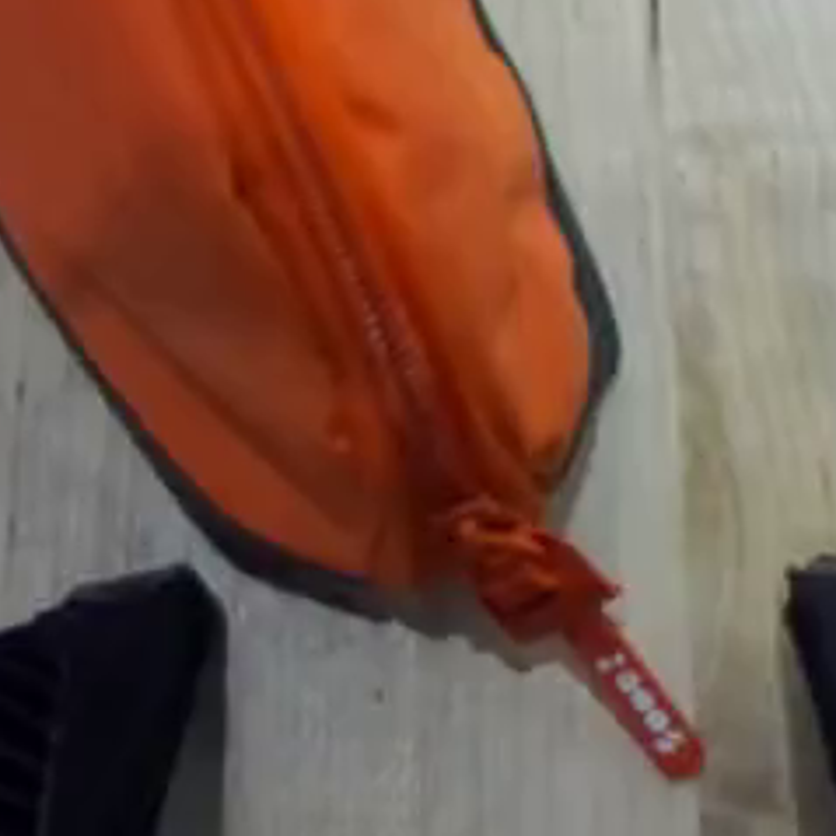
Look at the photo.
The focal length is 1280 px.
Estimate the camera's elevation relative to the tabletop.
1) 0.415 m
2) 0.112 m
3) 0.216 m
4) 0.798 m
3
